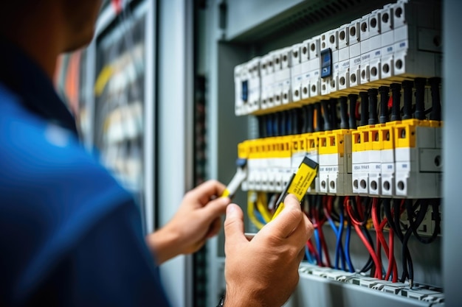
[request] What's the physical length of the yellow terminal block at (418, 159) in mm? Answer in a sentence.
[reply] Judging from the image, the yellow terminal block at (418, 159) is about 81 millimetres long.
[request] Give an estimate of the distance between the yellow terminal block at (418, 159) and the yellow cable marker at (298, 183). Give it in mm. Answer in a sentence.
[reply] The yellow terminal block at (418, 159) and the yellow cable marker at (298, 183) are 147 millimetres apart.
